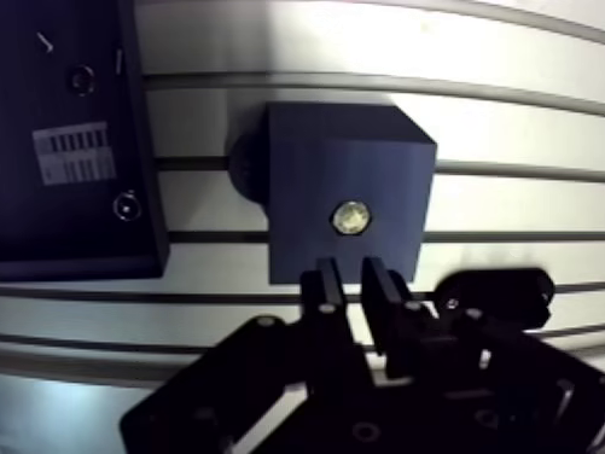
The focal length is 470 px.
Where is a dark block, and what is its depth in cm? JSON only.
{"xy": [354, 153], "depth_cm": 19.4}
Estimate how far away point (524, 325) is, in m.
0.291
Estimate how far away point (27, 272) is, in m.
0.271
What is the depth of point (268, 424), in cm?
36.7
